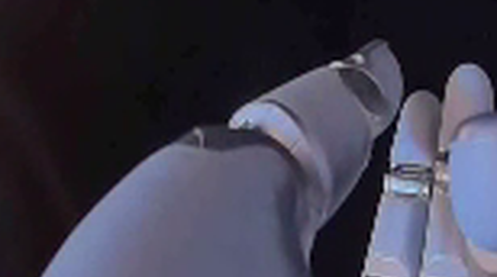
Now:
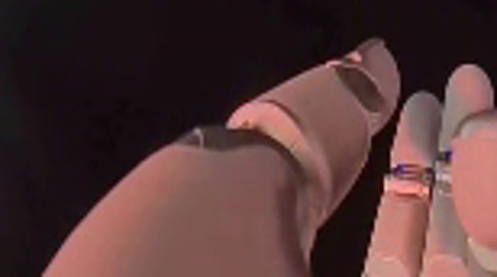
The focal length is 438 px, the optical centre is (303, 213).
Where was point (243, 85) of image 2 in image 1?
[252, 74]
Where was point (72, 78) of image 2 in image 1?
[81, 76]
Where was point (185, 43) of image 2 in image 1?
[193, 35]
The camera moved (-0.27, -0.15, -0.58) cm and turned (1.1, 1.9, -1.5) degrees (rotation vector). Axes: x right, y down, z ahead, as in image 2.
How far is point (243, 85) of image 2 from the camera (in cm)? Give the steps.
Match in image 1: (252, 74)
Lens distortion: too large to triangulate
Depth by eye ≈ 61.4 cm
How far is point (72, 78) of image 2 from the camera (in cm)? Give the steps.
Match in image 1: (81, 76)
Lens distortion: too large to triangulate
Depth by eye ≈ 72.0 cm
